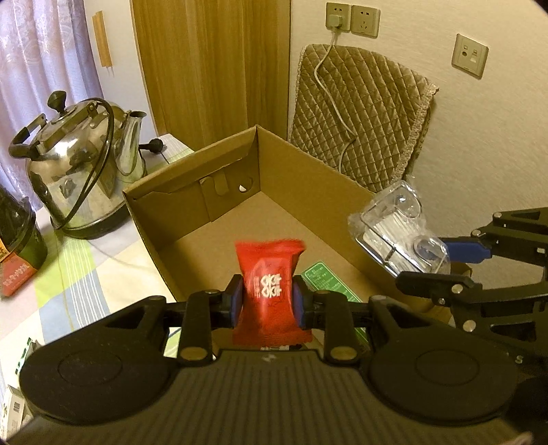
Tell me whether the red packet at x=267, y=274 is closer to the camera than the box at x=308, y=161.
Yes.
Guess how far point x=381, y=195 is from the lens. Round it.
18 cm.
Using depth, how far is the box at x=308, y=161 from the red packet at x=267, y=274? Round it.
20 cm.
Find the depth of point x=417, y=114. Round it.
50 cm.
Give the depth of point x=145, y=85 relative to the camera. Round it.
50 cm.
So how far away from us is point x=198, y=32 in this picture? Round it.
50 cm.
